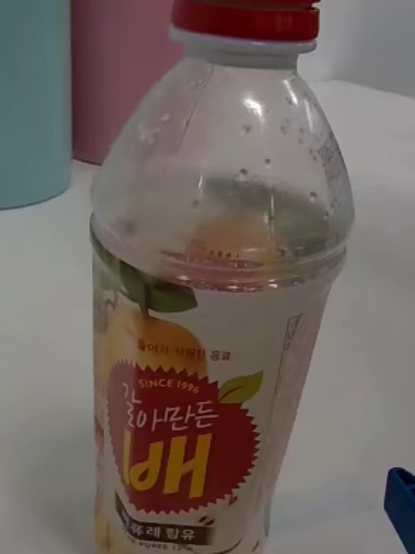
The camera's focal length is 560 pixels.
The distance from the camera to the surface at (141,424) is 15.0 cm.
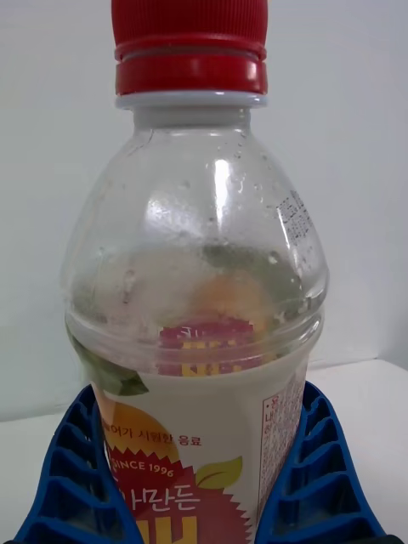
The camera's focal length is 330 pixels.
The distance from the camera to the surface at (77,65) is 38.5 cm.
